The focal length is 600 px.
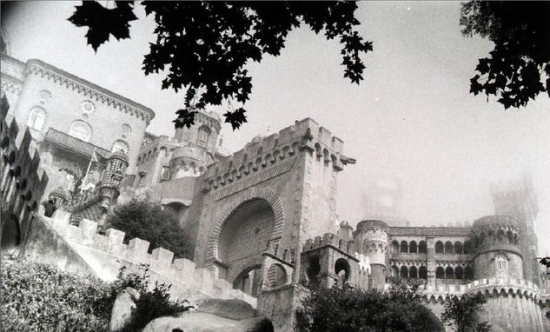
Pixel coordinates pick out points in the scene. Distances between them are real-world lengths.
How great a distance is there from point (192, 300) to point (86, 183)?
83.3 feet

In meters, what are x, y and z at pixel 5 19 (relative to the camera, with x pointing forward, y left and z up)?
(7.27, 3.27, 1.78)

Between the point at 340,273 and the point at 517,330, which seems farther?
the point at 517,330

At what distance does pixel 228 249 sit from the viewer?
3812 centimetres

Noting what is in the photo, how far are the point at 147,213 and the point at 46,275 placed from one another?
638 inches

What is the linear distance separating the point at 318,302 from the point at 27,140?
1424 centimetres

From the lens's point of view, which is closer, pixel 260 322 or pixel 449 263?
pixel 260 322

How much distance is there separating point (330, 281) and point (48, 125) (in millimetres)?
35505

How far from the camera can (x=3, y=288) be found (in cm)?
1988

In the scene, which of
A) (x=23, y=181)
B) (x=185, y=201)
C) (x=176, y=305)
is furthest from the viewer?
(x=185, y=201)

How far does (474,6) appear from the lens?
9.80m

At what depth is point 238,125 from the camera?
8812mm

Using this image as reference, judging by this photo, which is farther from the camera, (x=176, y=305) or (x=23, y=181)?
(x=176, y=305)

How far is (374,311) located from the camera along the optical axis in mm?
23953

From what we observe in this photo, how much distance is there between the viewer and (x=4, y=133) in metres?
13.2

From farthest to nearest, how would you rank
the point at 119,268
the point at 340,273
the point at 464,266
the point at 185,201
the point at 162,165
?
the point at 464,266 > the point at 162,165 > the point at 185,201 > the point at 340,273 > the point at 119,268

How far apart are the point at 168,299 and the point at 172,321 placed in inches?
183

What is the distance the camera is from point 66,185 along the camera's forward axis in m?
48.6

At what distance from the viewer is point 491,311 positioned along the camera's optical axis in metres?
50.3

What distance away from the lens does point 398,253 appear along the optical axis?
70875 millimetres

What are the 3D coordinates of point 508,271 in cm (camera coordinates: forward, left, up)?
(5978, -2334, -1054)

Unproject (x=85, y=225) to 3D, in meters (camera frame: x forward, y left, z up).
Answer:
(26.50, 8.39, -2.63)

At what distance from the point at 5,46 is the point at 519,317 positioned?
43999 millimetres
